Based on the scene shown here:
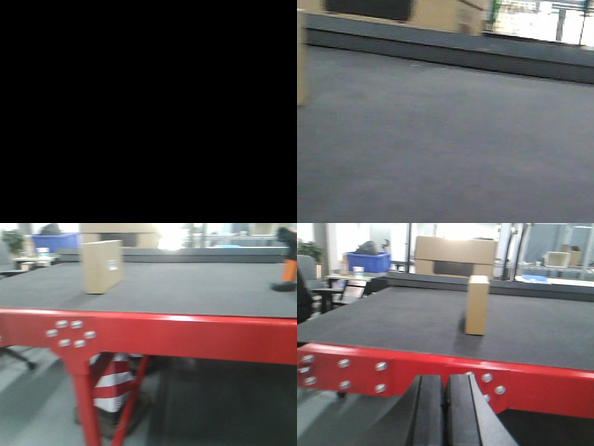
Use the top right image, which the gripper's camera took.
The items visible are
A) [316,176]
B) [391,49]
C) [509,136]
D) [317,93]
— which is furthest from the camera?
[391,49]

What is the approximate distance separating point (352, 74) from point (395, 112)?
0.31m

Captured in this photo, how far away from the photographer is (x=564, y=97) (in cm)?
123.3

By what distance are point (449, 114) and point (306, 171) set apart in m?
0.33

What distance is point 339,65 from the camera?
50.33 inches

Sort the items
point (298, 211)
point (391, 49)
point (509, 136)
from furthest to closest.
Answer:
point (391, 49), point (509, 136), point (298, 211)

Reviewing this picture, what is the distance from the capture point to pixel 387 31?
174.2cm

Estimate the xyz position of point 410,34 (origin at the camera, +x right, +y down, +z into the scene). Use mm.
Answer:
(-106, -235, 1716)

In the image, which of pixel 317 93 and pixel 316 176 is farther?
pixel 317 93

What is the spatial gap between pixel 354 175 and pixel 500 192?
165 mm

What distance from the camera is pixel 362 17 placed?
1965mm

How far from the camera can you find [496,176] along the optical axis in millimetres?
669

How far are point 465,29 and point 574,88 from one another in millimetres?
747

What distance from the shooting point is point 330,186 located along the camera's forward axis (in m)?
0.60

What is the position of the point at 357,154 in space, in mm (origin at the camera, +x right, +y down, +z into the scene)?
(-108, 53, 701)

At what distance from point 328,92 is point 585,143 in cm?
45.8

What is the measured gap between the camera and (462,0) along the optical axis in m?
2.02

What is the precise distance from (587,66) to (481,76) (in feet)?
1.17

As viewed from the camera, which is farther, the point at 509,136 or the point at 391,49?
the point at 391,49

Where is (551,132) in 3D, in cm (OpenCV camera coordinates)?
(16.8, 3.4, 86.8)

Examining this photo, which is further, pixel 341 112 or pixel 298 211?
pixel 341 112

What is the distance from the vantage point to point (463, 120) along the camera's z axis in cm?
89.1

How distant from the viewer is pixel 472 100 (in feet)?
3.45
